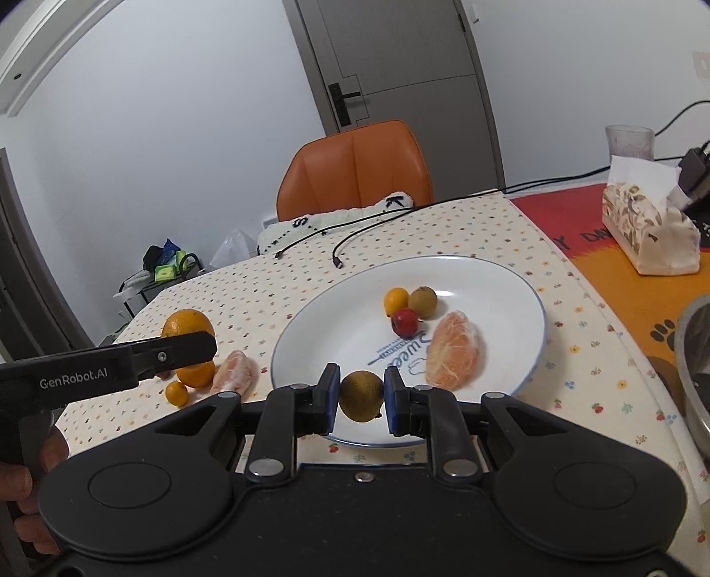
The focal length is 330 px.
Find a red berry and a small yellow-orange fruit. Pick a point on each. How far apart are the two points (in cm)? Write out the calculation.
Red berry: pixel (405, 321), depth ≈ 27.0 cm
Small yellow-orange fruit: pixel (396, 301), depth ≈ 29.7 cm
Offset in the image plane ≈ 1.7 cm
Depth offset = 29.7 - 27.0 = 2.7 cm
Total distance = √(offset in the image plane² + depth offset²) = √(1.7² + 2.7²) = 3.2 cm
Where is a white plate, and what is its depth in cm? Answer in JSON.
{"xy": [510, 302], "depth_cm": 24.2}
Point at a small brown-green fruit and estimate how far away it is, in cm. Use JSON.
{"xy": [362, 396], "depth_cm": 12.3}
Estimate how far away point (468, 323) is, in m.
0.240
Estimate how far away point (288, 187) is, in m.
0.942
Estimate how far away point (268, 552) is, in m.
0.036
